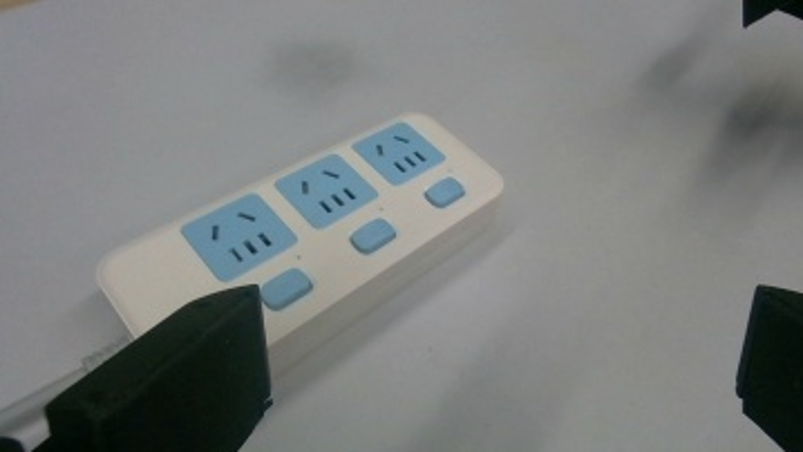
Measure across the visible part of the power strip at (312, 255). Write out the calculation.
Real size ≈ 7.4 cm
Edge pixels: (274, 176), (345, 325)
Size in pixels = √((345 − 274)² + (325 − 176)²) = 165 px
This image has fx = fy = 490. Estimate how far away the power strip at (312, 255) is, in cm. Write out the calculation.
Distance from the camera = focal length × real size / size in pixels = 490 × 7.4 / 165 = 22.0 cm
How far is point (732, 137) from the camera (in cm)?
33.8
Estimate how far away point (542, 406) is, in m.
0.21
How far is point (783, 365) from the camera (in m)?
0.08
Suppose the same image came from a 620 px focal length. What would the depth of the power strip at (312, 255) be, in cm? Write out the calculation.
Distance from the camera = focal length × real size / size in pixels = 620 × 7.4 / 165 = 27.8 cm
